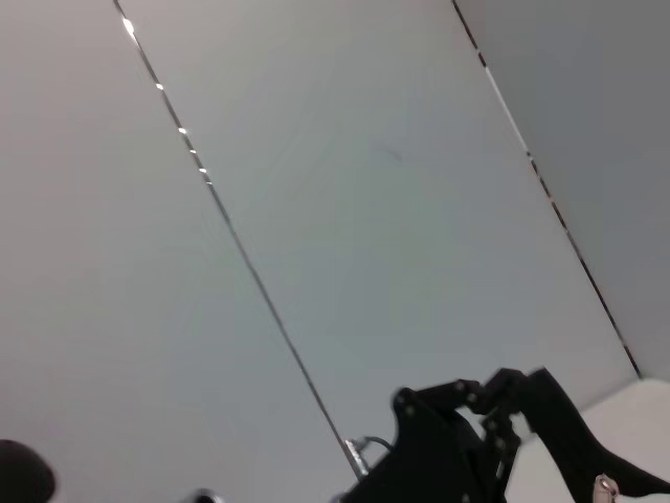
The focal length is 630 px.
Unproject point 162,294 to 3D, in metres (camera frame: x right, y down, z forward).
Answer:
(-0.218, 0.051, 0.774)

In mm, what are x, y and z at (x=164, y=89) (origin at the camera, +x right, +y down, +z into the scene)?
(-216, -200, 780)

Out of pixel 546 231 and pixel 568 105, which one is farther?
pixel 546 231

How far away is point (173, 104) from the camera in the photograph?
30.71 inches

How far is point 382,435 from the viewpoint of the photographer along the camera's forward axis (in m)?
0.81

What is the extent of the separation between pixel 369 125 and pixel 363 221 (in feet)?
0.41

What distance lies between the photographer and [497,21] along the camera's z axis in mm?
777

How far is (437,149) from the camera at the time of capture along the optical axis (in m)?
0.82

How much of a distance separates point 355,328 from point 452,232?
0.18 meters

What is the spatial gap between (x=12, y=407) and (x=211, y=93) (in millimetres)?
441

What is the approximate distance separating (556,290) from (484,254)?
109mm

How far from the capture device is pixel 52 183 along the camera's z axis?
2.487ft

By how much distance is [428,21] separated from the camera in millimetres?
824

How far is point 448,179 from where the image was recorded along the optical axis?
82.4cm

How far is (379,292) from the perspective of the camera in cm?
81.1

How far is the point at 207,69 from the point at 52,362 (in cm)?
39.7

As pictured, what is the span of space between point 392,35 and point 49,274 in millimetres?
514

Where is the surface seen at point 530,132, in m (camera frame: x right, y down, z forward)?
(0.241, -0.154, 0.817)

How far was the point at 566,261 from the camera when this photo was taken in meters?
0.84

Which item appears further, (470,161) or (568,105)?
(470,161)
